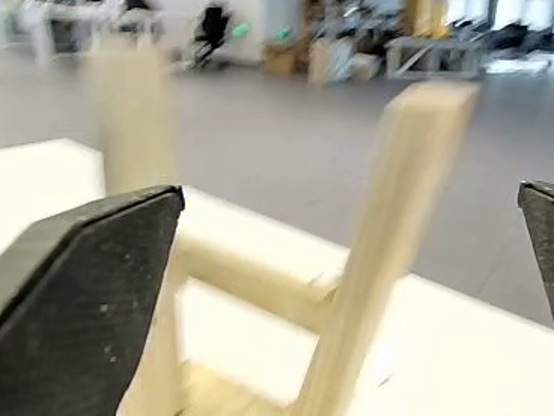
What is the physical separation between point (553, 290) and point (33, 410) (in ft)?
0.280

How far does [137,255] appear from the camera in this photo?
0.088 m

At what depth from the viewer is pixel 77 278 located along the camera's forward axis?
0.072 meters

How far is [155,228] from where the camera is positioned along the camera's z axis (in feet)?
0.310

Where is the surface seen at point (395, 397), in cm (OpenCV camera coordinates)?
(8.8, 14.0, 34.2)

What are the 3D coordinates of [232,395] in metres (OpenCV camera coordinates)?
(-0.030, 0.133, 0.346)

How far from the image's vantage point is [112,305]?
0.080 m

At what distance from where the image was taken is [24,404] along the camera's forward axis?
0.208 feet

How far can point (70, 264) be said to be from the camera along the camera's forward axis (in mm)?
70

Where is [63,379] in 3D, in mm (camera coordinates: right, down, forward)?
(-29, 23, 70)

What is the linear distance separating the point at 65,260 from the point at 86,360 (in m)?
0.016

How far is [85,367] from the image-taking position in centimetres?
7.4

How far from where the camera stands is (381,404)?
33.6 centimetres

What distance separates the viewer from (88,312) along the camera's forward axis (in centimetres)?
7.4
